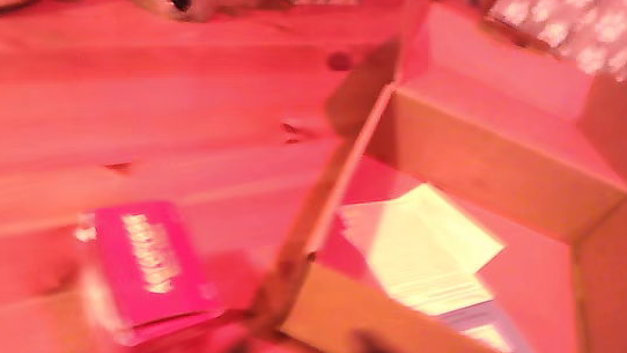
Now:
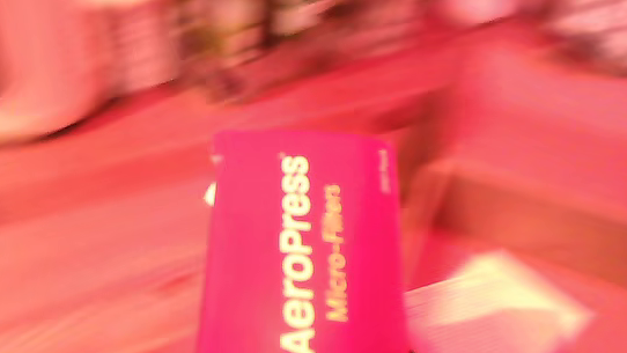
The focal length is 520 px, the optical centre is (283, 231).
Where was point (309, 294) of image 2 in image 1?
moved
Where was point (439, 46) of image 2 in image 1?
[386, 9]
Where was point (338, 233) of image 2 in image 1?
moved
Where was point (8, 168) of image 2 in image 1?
out of view
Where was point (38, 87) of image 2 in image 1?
out of view
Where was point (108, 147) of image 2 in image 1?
[44, 36]
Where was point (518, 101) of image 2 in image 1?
[455, 61]
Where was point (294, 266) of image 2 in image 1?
moved
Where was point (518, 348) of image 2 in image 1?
[438, 262]
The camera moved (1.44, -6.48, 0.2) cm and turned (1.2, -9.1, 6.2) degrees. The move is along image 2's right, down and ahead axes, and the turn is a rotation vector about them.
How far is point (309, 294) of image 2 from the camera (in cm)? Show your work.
In image 1: it moved, so can't triangulate
Depth ~ 8.6 cm
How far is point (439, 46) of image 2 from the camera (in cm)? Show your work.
In image 1: (386, 9)
Lens distortion: small
Corrected for the turn = (386, 9) rotated by (-1.2, 9.1, -6.2) degrees = (448, -2)
Shift in y = -2 - 46 = -48 px
Pixels from centre = -2 - 231 = -233 px
Depth = (focal length * move down - pixels from centre * move ahead) / shift = (520 * (-6.48) - (-233) * 0.2) / (-48) = (-3369.6 - (-46.6)) / (-48) = -3323 / (-48) = 69.2 cm
